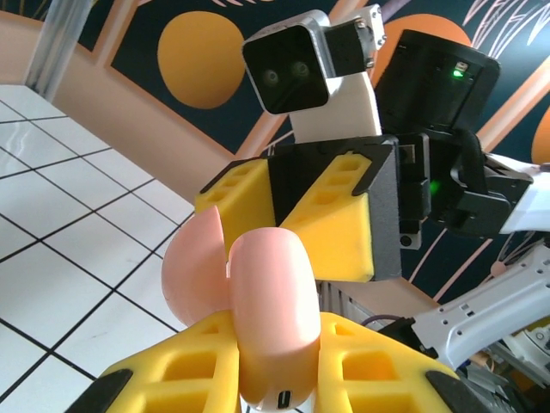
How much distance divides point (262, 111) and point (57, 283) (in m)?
0.463

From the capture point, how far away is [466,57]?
201mm

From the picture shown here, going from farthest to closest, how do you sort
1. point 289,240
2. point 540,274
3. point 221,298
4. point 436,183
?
point 540,274, point 436,183, point 221,298, point 289,240

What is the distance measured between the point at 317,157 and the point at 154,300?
0.321 metres

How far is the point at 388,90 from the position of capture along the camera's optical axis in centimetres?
22.6

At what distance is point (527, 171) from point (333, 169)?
25.4 cm

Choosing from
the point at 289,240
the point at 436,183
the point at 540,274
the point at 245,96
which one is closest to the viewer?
the point at 289,240

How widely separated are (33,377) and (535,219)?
0.445m

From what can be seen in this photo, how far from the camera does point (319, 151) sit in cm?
18.3

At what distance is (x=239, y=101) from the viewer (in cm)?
67.0

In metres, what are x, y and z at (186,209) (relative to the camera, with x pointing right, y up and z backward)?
(-0.163, -0.002, -0.635)

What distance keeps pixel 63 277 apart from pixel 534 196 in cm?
45.9

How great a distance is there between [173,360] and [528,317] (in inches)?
17.50

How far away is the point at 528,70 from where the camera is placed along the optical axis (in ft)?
1.926

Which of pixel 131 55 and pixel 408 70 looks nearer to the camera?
pixel 408 70

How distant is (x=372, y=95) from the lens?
0.559 feet

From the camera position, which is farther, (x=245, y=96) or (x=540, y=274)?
(x=245, y=96)

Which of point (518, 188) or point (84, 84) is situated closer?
point (518, 188)

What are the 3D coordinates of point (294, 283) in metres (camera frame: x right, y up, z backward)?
(0.005, -0.017, -0.075)

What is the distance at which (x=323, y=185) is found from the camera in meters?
0.137

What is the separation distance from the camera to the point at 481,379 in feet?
2.664

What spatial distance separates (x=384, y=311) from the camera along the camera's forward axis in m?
0.767

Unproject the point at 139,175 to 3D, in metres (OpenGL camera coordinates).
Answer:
(-0.249, 0.062, -0.632)
